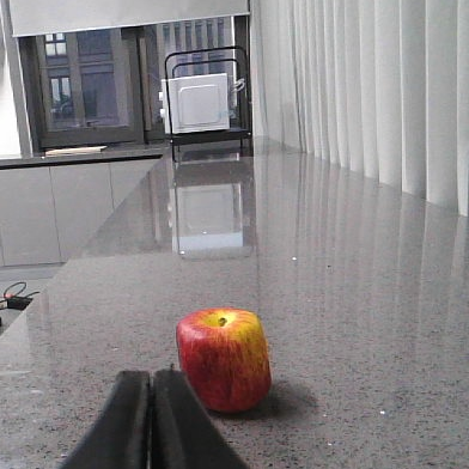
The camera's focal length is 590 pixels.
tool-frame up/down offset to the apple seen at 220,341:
Down 11.8 centimetres
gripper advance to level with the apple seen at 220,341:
24.8 centimetres
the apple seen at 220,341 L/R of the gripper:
Right
